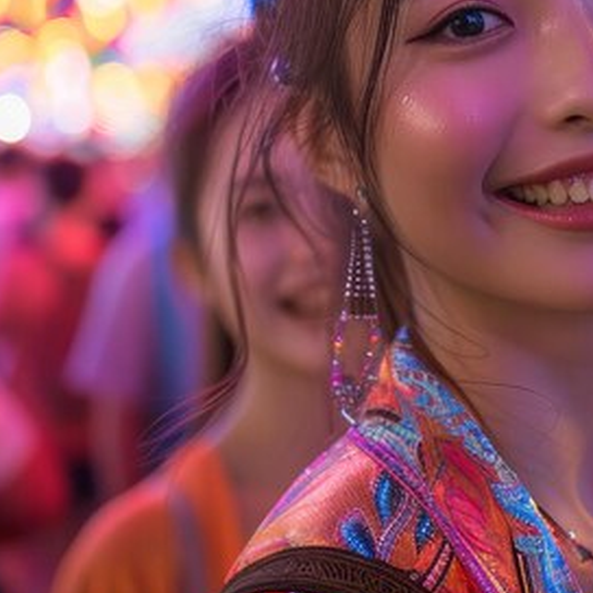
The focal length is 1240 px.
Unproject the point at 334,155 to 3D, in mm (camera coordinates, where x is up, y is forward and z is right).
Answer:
(124, 1096, 33)

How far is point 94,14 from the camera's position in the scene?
43.4 feet

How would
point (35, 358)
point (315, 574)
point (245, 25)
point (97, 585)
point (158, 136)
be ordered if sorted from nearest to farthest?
point (315, 574)
point (245, 25)
point (97, 585)
point (158, 136)
point (35, 358)

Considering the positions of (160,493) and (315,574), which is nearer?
(315,574)

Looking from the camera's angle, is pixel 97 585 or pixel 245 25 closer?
pixel 245 25

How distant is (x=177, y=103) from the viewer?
1.90 m

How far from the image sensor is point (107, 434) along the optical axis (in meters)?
4.00

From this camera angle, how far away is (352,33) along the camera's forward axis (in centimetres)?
103

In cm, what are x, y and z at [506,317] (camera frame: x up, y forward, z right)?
(-2, 106, 18)

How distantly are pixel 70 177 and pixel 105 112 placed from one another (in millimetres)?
15019

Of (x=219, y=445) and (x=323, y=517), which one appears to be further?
(x=219, y=445)

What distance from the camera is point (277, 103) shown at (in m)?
1.15

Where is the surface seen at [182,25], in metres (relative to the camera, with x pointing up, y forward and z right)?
(0.39, 1.80, -0.17)

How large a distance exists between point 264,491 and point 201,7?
2.19ft

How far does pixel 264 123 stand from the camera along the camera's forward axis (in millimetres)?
1179

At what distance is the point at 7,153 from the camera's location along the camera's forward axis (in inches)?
310

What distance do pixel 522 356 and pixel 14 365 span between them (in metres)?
4.00

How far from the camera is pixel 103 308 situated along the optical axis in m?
3.81

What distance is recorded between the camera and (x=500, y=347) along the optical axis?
1069 mm

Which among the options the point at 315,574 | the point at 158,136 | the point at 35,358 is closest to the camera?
the point at 315,574

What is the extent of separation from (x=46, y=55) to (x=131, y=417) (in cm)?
1597

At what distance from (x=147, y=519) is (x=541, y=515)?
865mm

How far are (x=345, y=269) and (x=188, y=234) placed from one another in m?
0.81
